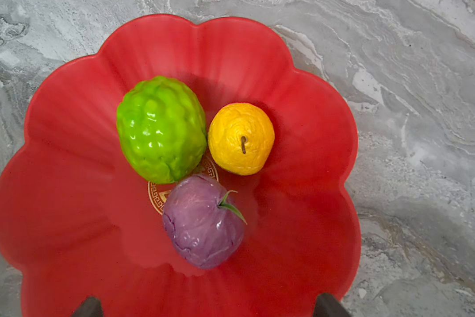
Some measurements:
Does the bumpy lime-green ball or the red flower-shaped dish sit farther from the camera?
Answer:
red flower-shaped dish
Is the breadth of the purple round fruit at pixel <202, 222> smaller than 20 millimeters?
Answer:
No.
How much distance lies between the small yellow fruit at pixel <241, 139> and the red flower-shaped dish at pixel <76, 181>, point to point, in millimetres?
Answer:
142
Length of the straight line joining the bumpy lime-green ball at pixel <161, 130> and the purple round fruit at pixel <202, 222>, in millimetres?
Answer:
61
